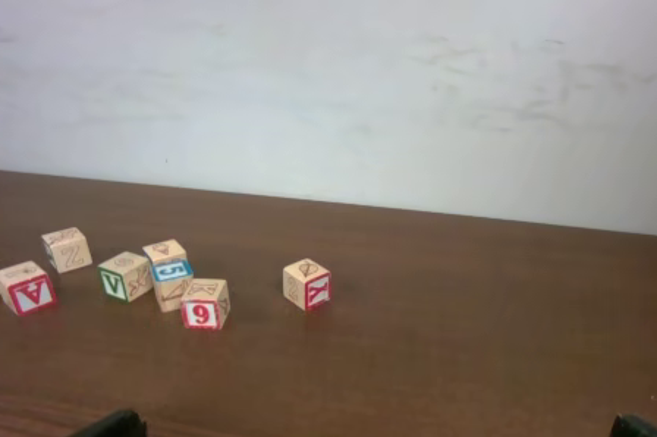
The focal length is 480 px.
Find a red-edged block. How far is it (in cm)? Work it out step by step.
Pixel: (28, 292)
Endpoints: (17, 264), (34, 311)
Span in pixels = √((34 - 17)² + (311 - 264)²) = 50 px
Real span ≈ 4.2 cm
Distance from the camera = focal length × real span / span in pixels = 480 × 4.2 / 50 = 40.3 cm
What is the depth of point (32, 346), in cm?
35.8
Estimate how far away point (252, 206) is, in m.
0.617
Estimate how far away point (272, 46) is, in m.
0.555
